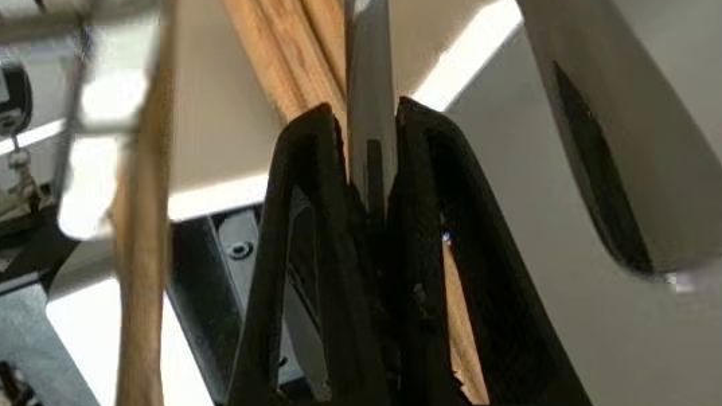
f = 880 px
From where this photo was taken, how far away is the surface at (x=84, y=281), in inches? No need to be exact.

The range from the camera to the surface at (x=84, y=281) is 15 in.

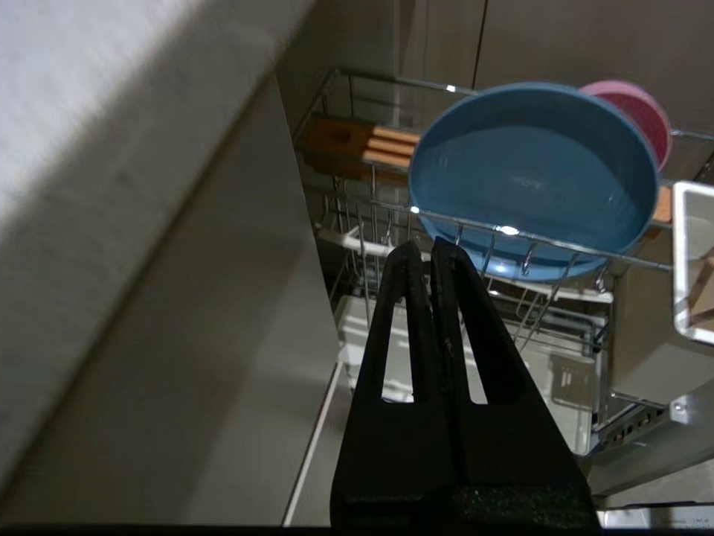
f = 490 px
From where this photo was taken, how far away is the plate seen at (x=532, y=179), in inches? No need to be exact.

The range from the camera to the plate seen at (x=532, y=179) is 17 in.

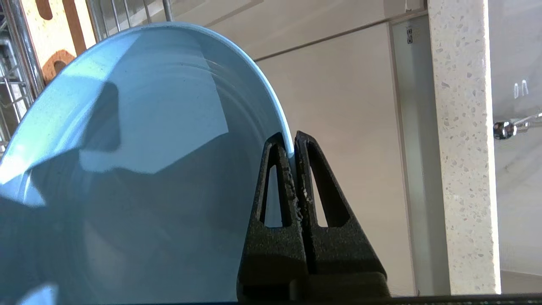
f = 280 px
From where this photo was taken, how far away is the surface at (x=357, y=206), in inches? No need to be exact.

The range from the camera to the surface at (x=357, y=206) is 13 in.

